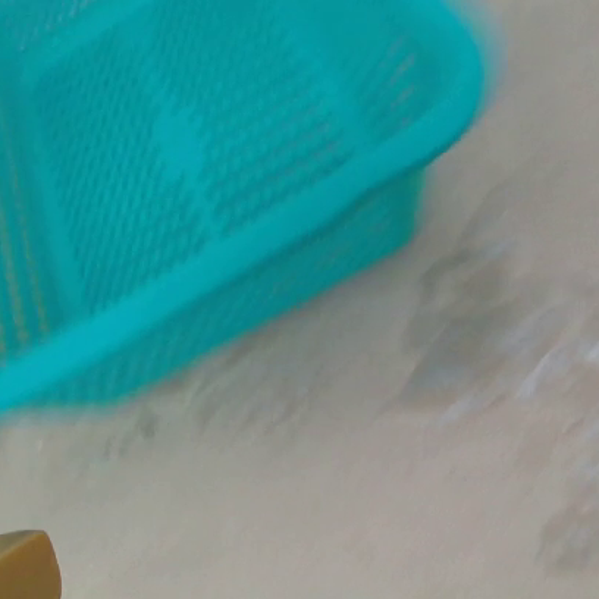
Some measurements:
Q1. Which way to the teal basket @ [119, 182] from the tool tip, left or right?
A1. left

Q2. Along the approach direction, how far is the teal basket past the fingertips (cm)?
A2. 28.6 cm

